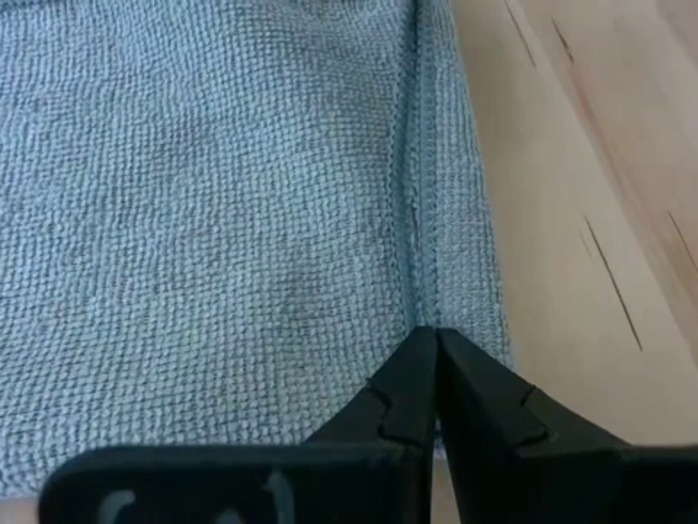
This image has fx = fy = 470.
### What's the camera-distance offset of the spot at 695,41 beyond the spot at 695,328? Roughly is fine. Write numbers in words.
Thirty-one millimetres

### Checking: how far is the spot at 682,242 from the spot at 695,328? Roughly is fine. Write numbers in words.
Twenty-three millimetres

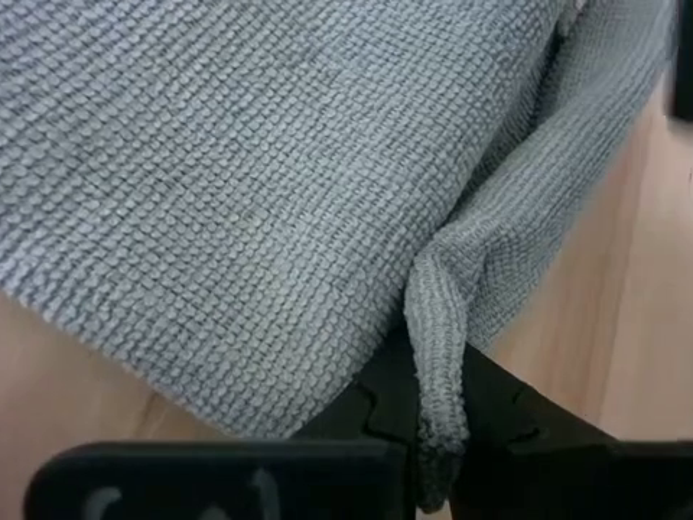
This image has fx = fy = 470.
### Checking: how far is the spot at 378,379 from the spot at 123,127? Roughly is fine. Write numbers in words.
Fifty-six millimetres

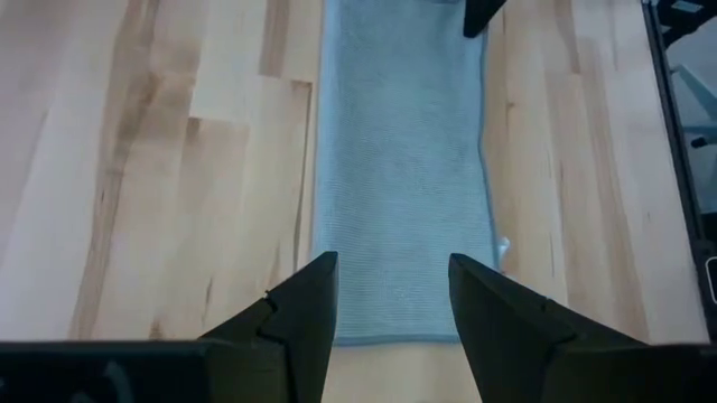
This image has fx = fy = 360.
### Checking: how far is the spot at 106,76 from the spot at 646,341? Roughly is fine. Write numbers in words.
Four hundred seventy-two millimetres

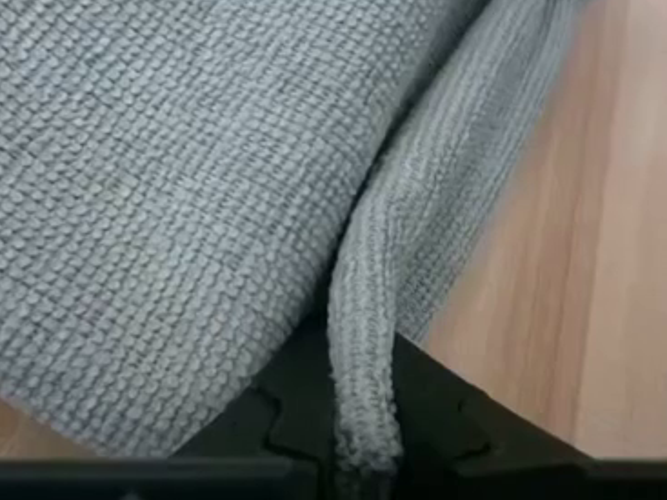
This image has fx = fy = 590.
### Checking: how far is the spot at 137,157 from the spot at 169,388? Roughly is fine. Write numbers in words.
Thirty-three millimetres

